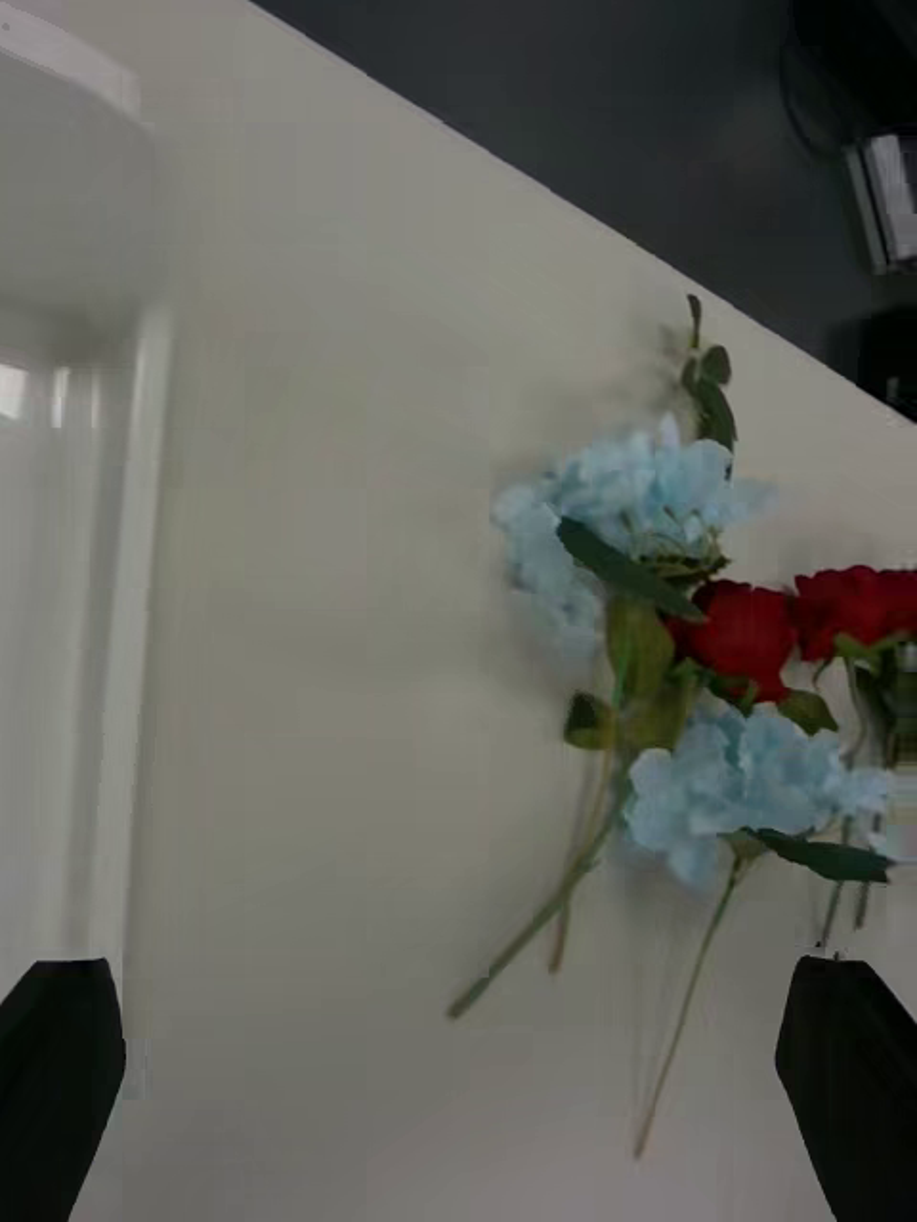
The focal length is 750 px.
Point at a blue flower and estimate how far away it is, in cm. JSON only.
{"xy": [725, 770], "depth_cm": 43.0}
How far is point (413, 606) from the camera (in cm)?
39.0
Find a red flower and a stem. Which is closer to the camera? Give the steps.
Red flower: pixel (740, 631), depth: about 44.9 cm
Stem: pixel (688, 999), depth: about 49.9 cm
Compare the depths: 44.9 < 49.9
Answer: red flower
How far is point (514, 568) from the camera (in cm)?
43.2
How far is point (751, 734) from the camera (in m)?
0.466
